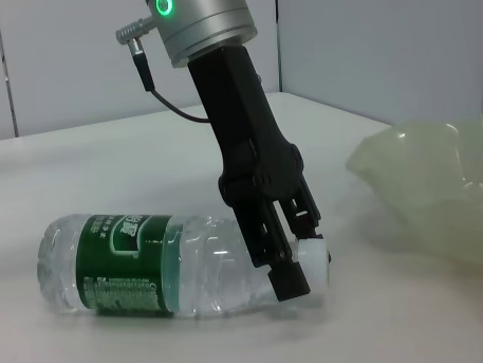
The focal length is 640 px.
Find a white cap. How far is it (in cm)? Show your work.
Pixel: (318, 257)
Edges: (311, 238), (315, 294)
Apparent size = √((315 - 311)² + (294 - 238)²) = 56 px
Real size ≈ 3.2 cm
Distance from the camera = focal length × real size / apparent size = 640 × 3.2 / 56 = 36.6 cm
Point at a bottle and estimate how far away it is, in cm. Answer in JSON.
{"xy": [132, 277], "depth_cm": 37.8}
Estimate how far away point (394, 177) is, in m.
0.53
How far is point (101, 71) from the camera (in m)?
0.89
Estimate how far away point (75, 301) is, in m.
0.39
